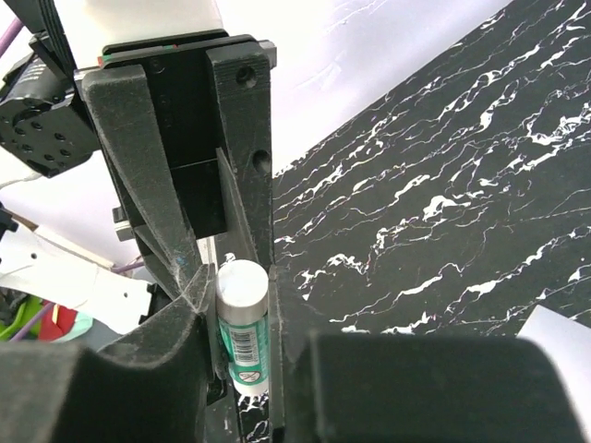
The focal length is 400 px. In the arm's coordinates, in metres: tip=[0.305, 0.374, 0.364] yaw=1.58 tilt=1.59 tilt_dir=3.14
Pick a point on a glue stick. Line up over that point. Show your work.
Glue stick: pixel (242, 279)
Spot straight below the gripper: below the picture
Error right in the picture ≈ 0.013 m
Error up in the picture ≈ -0.018 m, after correcting for the viewing angle (in raw pixels, the point is above the landing spot)
Picture right, in the arm's axes = (cos(yaw), sin(yaw)) = (cos(1.58), sin(1.58)) = (-0.009, 1.000)
Picture up, in the arm's axes = (-sin(yaw), cos(yaw)) = (-1.000, -0.009)
Move = error right × picture right + error up × picture up = 0.013 × (-0.009, 1.000) + (-0.018) × (-1.000, -0.009) = (0.018, 0.013) m
New position = tip + move = (0.305, 0.374) + (0.018, 0.013) = (0.323, 0.387) m
Length of the move = √(0.018² + 0.013²) = 0.022 m
Lined up to begin with (within 0.02 m)? 0.022 ≥ 0.02, so no
